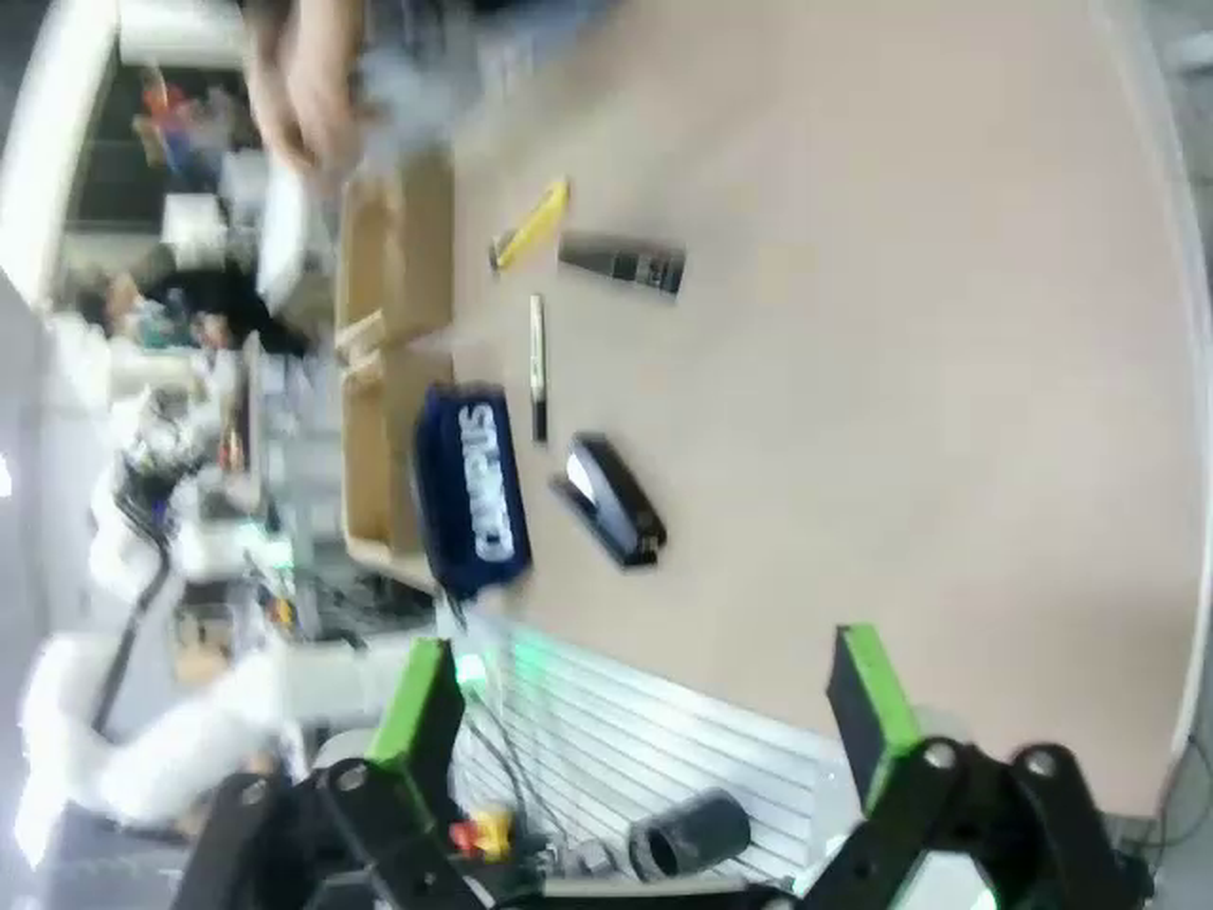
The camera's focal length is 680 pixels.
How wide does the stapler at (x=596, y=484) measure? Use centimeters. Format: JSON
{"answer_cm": 5.2}
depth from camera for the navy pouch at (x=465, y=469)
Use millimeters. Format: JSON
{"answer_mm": 659}
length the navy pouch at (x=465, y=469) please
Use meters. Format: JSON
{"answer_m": 0.202}
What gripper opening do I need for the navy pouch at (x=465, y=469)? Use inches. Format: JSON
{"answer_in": 4.0}
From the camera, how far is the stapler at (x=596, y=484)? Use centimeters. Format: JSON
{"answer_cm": 51.8}
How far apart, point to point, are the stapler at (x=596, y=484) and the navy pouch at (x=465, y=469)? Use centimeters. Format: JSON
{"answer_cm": 19.3}
